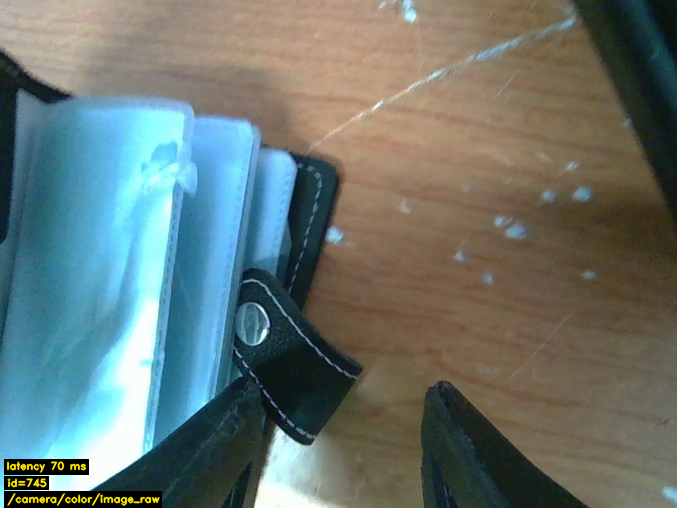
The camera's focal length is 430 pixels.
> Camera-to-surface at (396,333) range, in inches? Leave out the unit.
3.9
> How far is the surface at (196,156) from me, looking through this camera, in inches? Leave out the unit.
3.6
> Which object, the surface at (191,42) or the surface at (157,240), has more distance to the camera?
surface at (191,42)
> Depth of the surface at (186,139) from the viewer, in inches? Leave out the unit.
3.3
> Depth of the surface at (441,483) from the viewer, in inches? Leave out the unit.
3.2
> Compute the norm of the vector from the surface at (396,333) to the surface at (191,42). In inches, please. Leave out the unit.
3.7
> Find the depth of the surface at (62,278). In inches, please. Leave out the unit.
3.3
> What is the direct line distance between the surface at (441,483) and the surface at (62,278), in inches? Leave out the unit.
3.3
